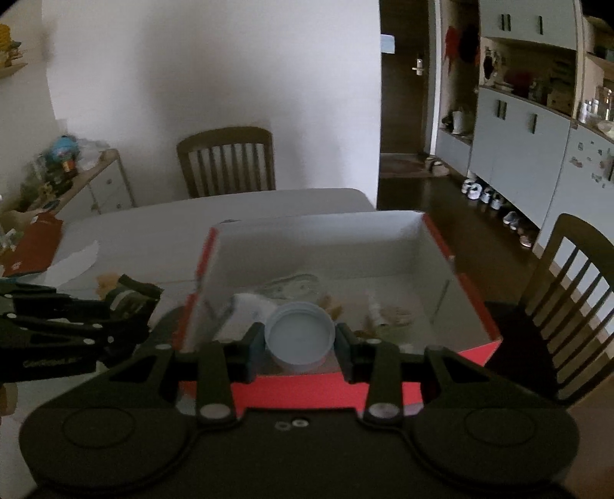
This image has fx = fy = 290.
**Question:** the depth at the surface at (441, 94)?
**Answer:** about 7.4 ft

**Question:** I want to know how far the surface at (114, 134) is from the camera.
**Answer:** about 3.5 ft

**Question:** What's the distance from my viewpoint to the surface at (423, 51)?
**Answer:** about 7.0 ft

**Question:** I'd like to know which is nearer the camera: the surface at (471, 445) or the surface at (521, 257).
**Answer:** the surface at (471, 445)

